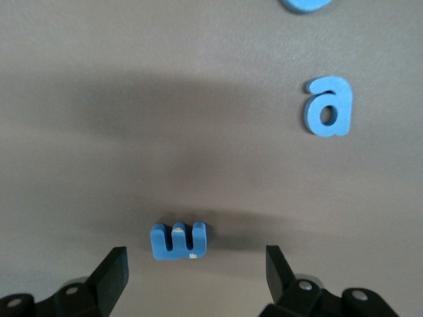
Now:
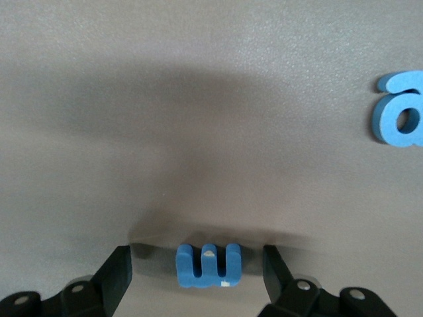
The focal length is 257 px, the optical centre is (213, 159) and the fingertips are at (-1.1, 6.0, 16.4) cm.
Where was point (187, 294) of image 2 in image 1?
[162, 265]
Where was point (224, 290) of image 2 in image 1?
[193, 261]
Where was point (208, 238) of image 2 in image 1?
[178, 217]
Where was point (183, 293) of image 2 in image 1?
[158, 265]
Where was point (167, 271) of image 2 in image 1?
[145, 246]
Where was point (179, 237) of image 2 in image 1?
[153, 217]
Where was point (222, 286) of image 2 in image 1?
[190, 258]
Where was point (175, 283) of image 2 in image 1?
[151, 256]
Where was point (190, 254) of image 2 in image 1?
[162, 231]
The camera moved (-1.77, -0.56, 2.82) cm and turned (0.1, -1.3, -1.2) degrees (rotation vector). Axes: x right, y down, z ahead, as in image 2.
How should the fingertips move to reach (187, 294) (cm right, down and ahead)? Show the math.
In image 1: (162, 265)
Lens distortion: small
With the camera's turn undone = (162, 265) rotated by (-0.1, 1.3, 1.2) degrees = (166, 264)
Parallax in y = 264 − 294 = -30 px
Pixels from centre = 264 − 159 = 105 px
Depth = (focal length × move down − pixels from centre × move ahead) ÷ parallax = (257 × (-0.56) − 105 × 2.82) ÷ (-30) = (-143.92 − 296.1) ÷ (-30) = -440.02 ÷ (-30) = 14.7 cm
Right of the camera = (x − centre x) × depth ÷ focal length = (187 − 213) × 14.7 ÷ 257 = -1.5 cm
Down from the camera = (y − centre y) × depth ÷ focal length = (294 − 159) × 14.7 ÷ 257 = 7.7 cm
From the fingertips = (right, down, depth) − fingertips = (-1.5, 7.7, 14.7) − (-1.1, 6.0, 16.4) = (-0.4, 1.7, -1.7) cm
Would closing now pinch that exact spot? maybe
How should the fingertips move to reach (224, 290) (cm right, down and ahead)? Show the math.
In image 1: (193, 261)
Lens distortion: small
With the camera's turn undone = (193, 261) rotated by (-0.1, 1.3, 1.2) degrees = (197, 261)
Parallax in y = 261 − 290 = -29 px
Pixels from centre = 261 − 159 = 102 px
Depth = (focal length × move down − pixels from centre × move ahead) ÷ parallax = (257 × (-0.56) − 102 × 2.82) ÷ (-29) = (-143.92 − 287.64) ÷ (-29) = -431.56 ÷ (-29) = 14.9 cm
Right of the camera = (x − centre x) × depth ÷ focal length = (224 − 213) × 14.9 ÷ 257 = 0.6 cm
Down from the camera = (y − centre y) × depth ÷ focal length = (290 − 159) × 14.9 ÷ 257 = 7.6 cm
From the fingertips = (right, down, depth) − fingertips = (0.6, 7.6, 14.9) − (-1.1, 6.0, 16.4) = (1.7, 1.6, -1.5) cm
Would closing now pinch that exact spot? maybe
